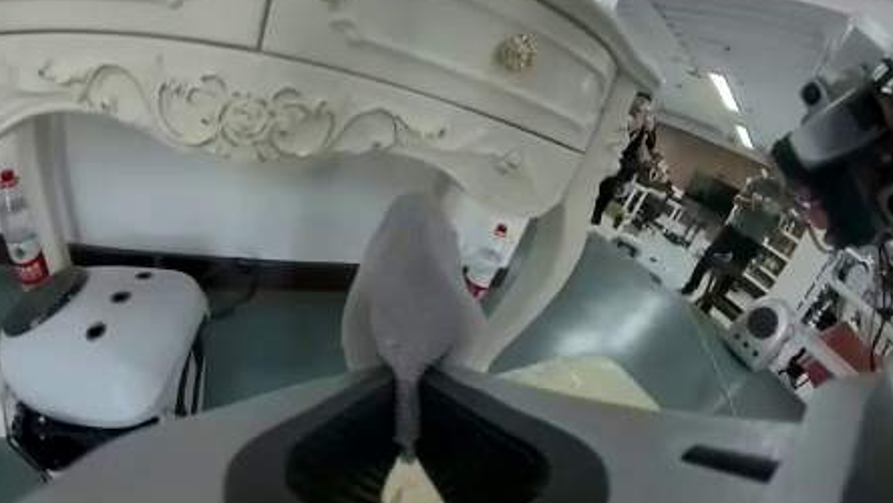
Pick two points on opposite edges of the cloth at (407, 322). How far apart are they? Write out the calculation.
True size ~ 4.8 cm
Edges: (350, 292), (462, 351)
Size in pixels = sqrt((462 - 350)**2 + (351 - 292)**2) = 127 px
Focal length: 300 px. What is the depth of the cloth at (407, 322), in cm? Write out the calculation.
Depth = focal length * true size / size in pixels = 300 * 4.8 / 127 = 11.3 cm
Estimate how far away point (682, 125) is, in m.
4.583
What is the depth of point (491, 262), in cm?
93.6
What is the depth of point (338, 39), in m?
0.212
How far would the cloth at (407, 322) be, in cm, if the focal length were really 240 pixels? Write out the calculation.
Depth = focal length * true size / size in pixels = 240 * 4.8 / 127 = 9.1 cm
